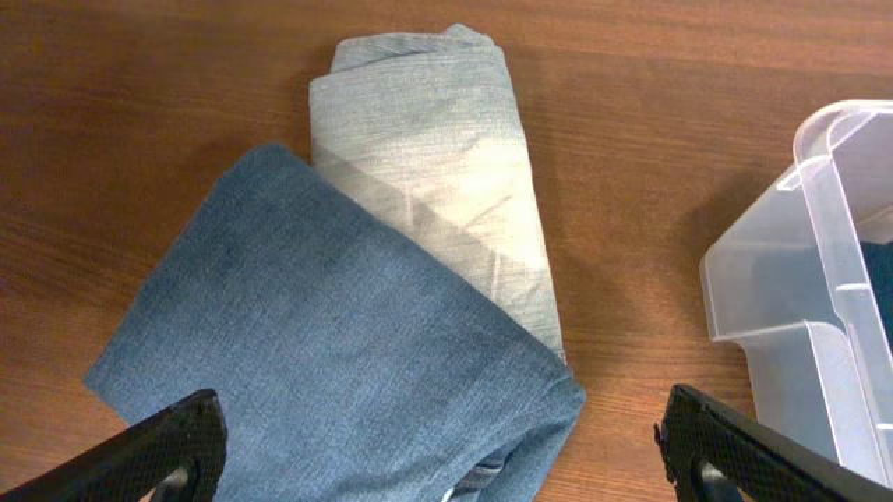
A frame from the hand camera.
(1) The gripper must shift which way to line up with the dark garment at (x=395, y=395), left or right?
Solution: Left.
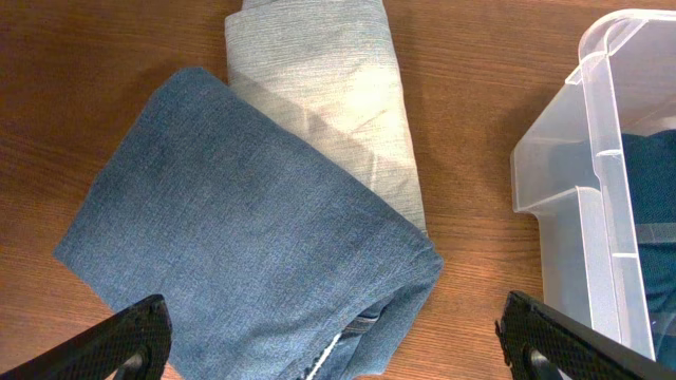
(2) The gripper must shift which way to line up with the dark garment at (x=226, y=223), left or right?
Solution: Left.
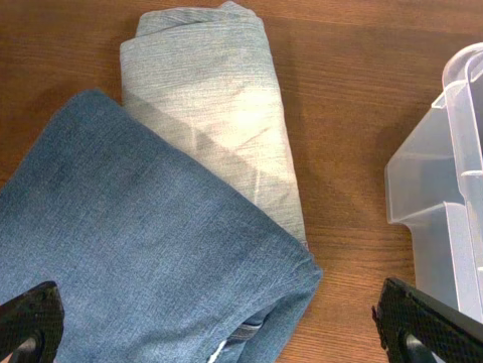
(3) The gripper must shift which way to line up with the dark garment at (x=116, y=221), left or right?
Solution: Left.
